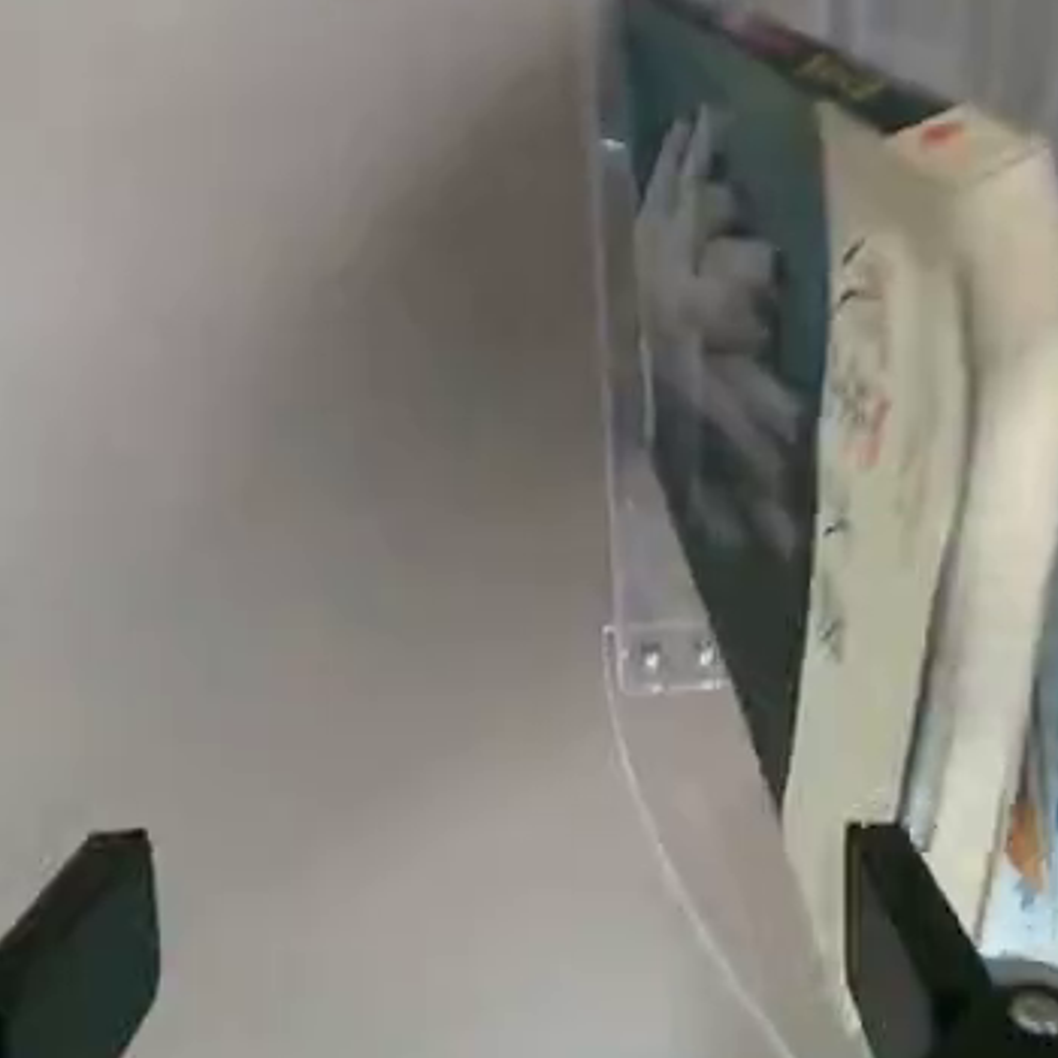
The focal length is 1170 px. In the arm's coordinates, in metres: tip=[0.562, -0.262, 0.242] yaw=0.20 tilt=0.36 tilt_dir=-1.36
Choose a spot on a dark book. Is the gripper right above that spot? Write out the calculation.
Dark book: pixel (730, 373)
Spot straight below the gripper: (545, 250)
Error right in the picture ≈ 0.045 m
Error up in the picture ≈ 0.006 m, after correcting for the viewing angle (in raw pixels, the point is below the landing spot)
Picture right, in the arm's axes = (cos(yaw), sin(yaw)) = (cos(0.20), sin(0.20)) = (0.980, 0.199)
Picture up, in the arm's axes = (-sin(yaw), cos(yaw)) = (-0.199, 0.980)
Move = error right × picture right + error up × picture up = 0.045 × (0.980, 0.199) + 0.006 × (-0.199, 0.980) = (0.043, 0.015) m
Target = tip + move = (0.562, -0.262) + (0.043, 0.015) = (0.605, -0.247) m
Distance to move = √(0.043² + 0.015²) = 0.046 m
Lined up (within 0.02 m)? 0.046 ≥ 0.02, so no
